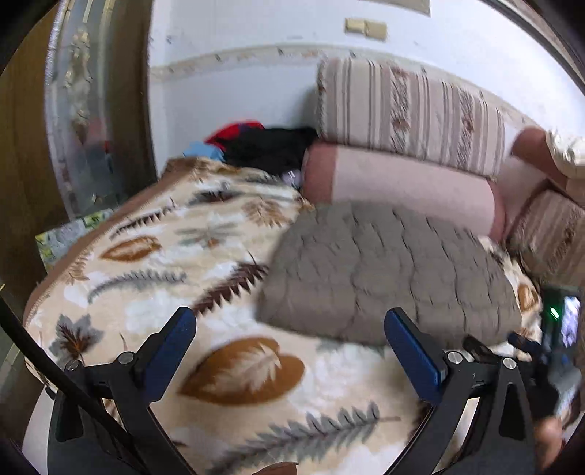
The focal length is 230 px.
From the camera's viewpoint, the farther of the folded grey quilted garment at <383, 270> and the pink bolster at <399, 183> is the pink bolster.
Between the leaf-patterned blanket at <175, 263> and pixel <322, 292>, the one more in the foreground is pixel <322, 292>.
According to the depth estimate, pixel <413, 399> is 22.8 cm from the camera.
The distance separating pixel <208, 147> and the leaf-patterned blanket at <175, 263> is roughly 64.1 cm.
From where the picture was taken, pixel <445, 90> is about 50.6 cm away.
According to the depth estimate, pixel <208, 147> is 86.1 cm from the camera.
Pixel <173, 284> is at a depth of 38.1 cm.
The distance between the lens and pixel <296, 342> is 32.1 cm.
